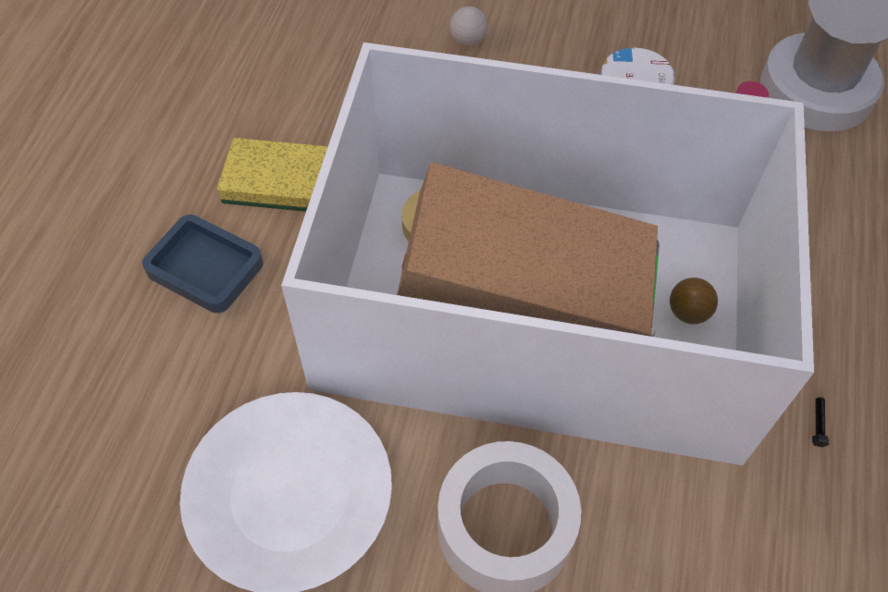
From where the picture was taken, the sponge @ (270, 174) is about 0.901m away.
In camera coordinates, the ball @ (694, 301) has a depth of 0.805m.
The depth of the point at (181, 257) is 0.872m.
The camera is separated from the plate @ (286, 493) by 0.745m.
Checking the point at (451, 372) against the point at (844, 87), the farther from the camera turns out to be the point at (844, 87).
